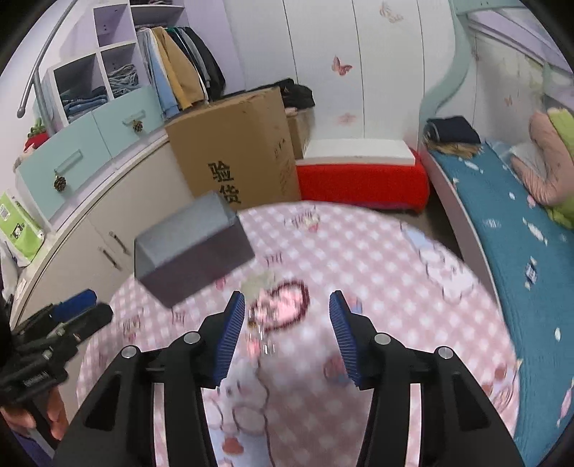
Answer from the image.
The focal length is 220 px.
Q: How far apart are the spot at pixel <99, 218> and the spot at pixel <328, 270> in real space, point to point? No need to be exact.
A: 77 centimetres
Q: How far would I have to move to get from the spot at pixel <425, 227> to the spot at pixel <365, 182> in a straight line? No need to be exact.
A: 47 centimetres
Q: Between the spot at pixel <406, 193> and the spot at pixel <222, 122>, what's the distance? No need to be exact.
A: 103 centimetres
